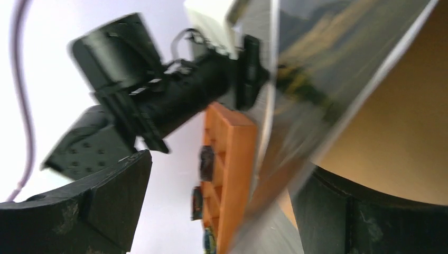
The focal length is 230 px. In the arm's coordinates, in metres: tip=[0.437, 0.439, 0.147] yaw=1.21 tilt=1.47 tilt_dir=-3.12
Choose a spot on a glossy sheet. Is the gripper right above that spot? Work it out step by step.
Glossy sheet: pixel (344, 39)
Spot straight below the gripper: (368, 164)
Offset right in the image ≈ 0.007 m (as if seen from straight overhead; perspective puts the point's pixel left of the landing spot)
Offset up in the image ≈ 0.113 m
Image right, in the arm's axes = (cos(yaw), sin(yaw)) = (cos(1.21), sin(1.21)) = (0.353, 0.936)
Image up, in the arm's axes = (-sin(yaw), cos(yaw)) = (-0.936, 0.353)
Move = offset right · image right + offset up · image up = 0.007 · (0.353, 0.936) + 0.113 · (-0.936, 0.353) = (-0.103, 0.046) m
Target = tip + move = (0.437, 0.439) + (-0.103, 0.046) = (0.334, 0.485) m
Length of the move = √((-0.103)² + 0.046²) = 0.113 m
Lined up (within 0.02 m)? 0.113 ≥ 0.02, so no
